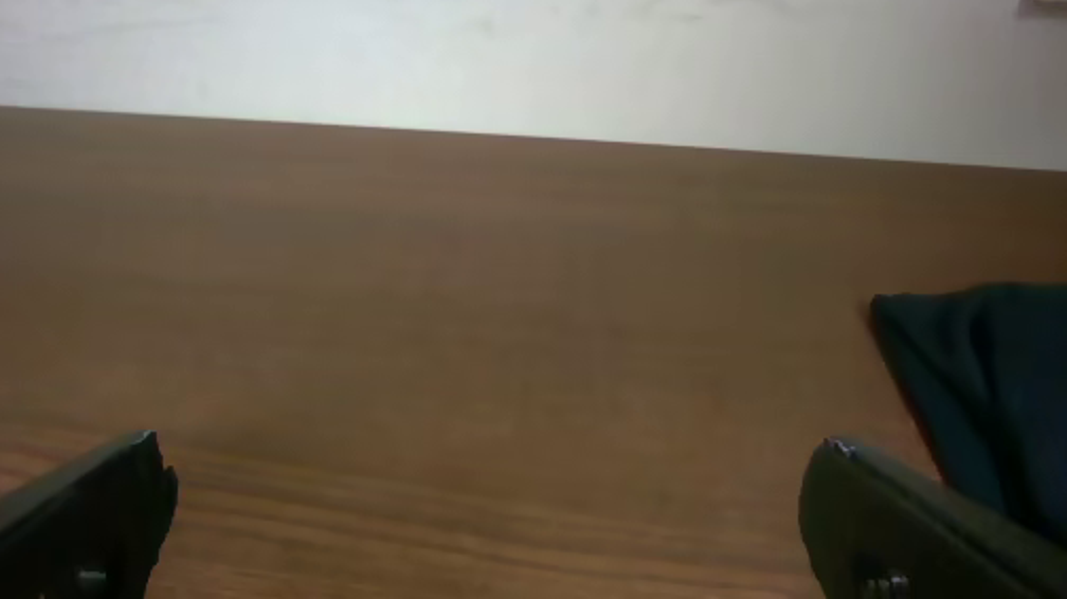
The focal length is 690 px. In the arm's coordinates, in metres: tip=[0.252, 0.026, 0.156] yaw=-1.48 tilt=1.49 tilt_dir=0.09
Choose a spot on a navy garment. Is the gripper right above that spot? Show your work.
Navy garment: at (1029, 365)
Spot straight below the gripper: below the picture
Offset right in the picture ~ 0.277 m
Offset up in the picture ~ 0.202 m
Picture right, in the arm's axes = (cos(yaw), sin(yaw)) = (cos(-1.48), sin(-1.48)) = (0.091, -0.996)
Picture up, in the arm's axes = (-sin(yaw), cos(yaw)) = (0.996, 0.091)
Move = offset right * picture right + offset up * picture up = 0.277 * (0.091, -0.996) + 0.202 * (0.996, 0.091) = (0.226, -0.258) m
Target = tip + move = (0.252, 0.026) + (0.226, -0.258) = (0.478, -0.232) m
Length of the move = sqrt(0.226**2 + (-0.258)**2) = 0.343 m
Lined up (within 0.02 m)? 0.343 >= 0.02, so no
